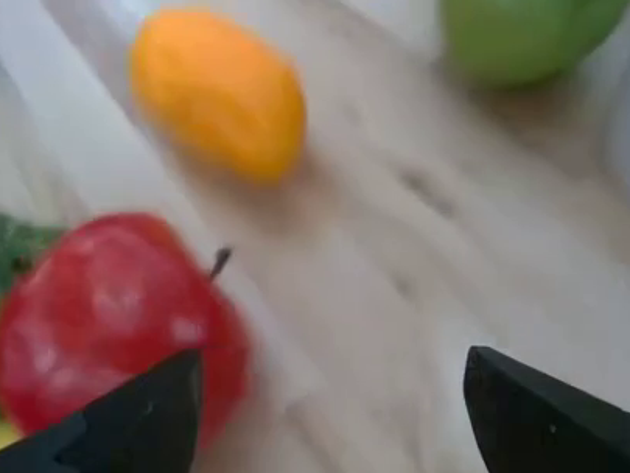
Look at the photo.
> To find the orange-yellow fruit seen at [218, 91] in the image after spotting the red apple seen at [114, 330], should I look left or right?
right
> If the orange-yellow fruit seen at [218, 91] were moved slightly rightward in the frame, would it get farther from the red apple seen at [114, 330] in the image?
yes
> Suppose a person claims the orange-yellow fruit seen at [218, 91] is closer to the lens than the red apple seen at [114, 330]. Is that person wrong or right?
wrong
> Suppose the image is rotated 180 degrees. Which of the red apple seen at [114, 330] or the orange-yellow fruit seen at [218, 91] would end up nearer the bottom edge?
the orange-yellow fruit
